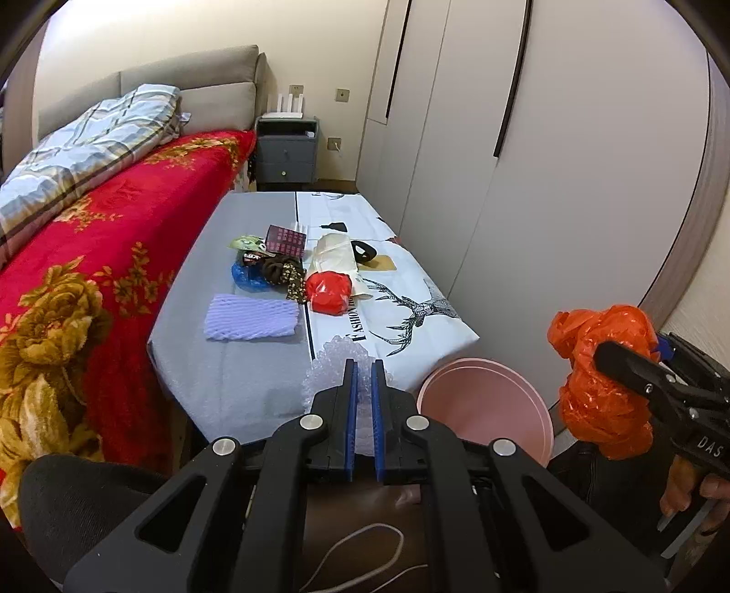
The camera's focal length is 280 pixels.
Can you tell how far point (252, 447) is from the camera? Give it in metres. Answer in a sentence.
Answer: Point (252, 447) appears at a camera distance of 0.070 metres.
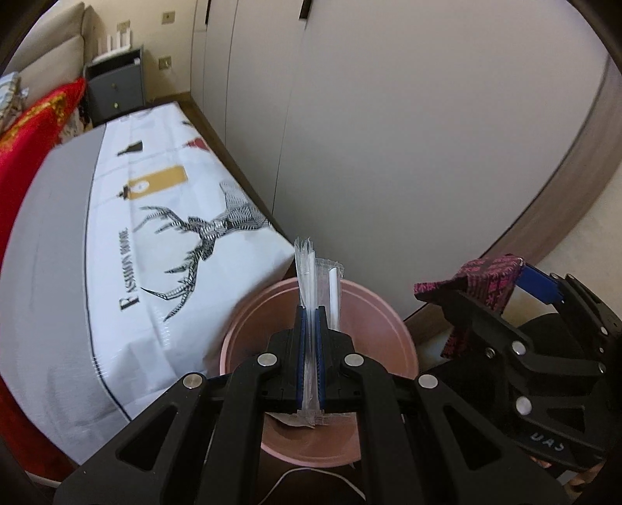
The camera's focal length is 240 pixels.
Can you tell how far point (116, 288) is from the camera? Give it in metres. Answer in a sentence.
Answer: Point (116, 288) appears at a camera distance of 0.212 metres.
